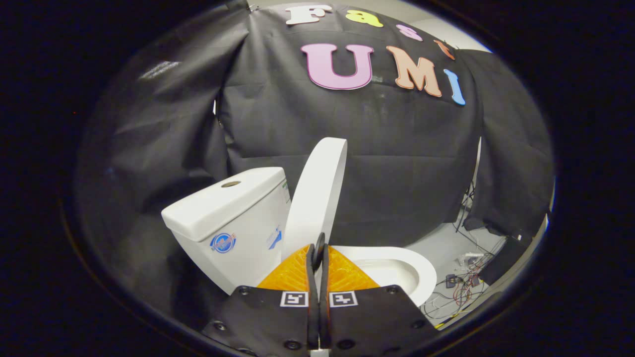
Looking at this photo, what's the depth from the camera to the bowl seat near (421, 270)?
12.7 inches
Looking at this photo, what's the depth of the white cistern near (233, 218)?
9.1 inches
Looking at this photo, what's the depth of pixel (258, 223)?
12.0 inches
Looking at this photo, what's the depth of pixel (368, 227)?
30.0 inches
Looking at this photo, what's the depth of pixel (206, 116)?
15.8 inches
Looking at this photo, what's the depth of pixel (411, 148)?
24.9 inches
